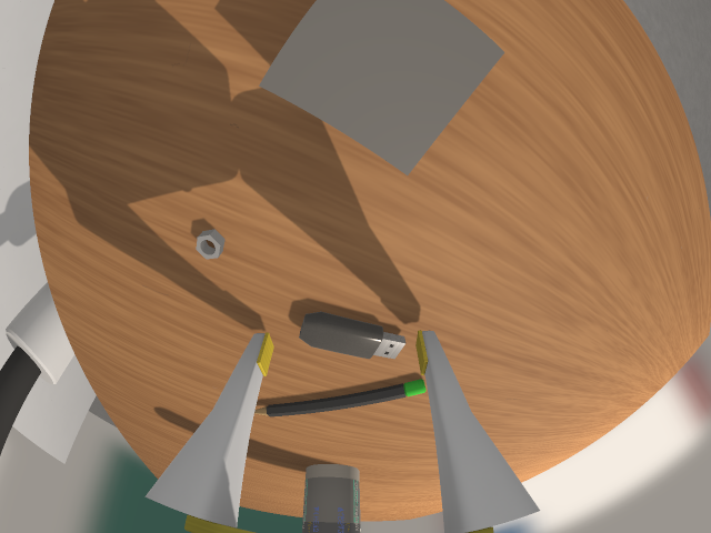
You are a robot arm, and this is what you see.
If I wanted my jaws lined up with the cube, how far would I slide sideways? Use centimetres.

1.1 centimetres to the right

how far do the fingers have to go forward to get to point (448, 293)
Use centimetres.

0.8 centimetres

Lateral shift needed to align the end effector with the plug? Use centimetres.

0.3 centimetres to the right

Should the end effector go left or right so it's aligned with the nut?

Left

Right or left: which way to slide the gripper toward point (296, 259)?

Left

